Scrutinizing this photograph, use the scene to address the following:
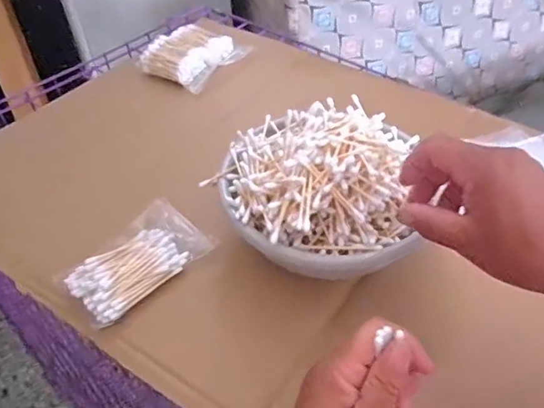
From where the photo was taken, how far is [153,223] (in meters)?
0.459

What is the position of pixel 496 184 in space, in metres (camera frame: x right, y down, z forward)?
(0.132, -0.011, 0.281)

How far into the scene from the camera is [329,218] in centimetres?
39.3

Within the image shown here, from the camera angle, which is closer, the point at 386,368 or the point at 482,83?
the point at 386,368

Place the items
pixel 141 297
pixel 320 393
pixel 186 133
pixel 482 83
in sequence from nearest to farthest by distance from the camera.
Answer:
pixel 320 393, pixel 141 297, pixel 186 133, pixel 482 83

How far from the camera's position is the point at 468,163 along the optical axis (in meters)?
0.295

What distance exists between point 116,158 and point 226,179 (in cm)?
21.6

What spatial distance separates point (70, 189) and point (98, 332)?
0.684 feet

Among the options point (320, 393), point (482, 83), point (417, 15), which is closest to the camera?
point (320, 393)

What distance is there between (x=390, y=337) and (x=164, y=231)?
9.33 inches

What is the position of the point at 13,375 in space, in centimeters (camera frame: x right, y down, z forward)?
(-49.4, 32.9, 99.9)

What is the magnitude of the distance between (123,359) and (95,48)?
0.837 metres

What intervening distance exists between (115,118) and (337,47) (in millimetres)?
415

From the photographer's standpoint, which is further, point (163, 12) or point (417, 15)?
point (163, 12)

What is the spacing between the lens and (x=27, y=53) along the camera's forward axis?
1128mm

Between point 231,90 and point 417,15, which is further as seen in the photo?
point 417,15

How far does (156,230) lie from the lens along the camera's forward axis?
451 millimetres

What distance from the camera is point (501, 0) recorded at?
2.839 ft

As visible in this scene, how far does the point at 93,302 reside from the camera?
1.314 feet

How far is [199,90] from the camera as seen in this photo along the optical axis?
2.098ft

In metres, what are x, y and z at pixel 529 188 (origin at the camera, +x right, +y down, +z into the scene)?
(0.148, -0.009, 0.273)

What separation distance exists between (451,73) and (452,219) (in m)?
0.738

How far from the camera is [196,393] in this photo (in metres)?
0.359
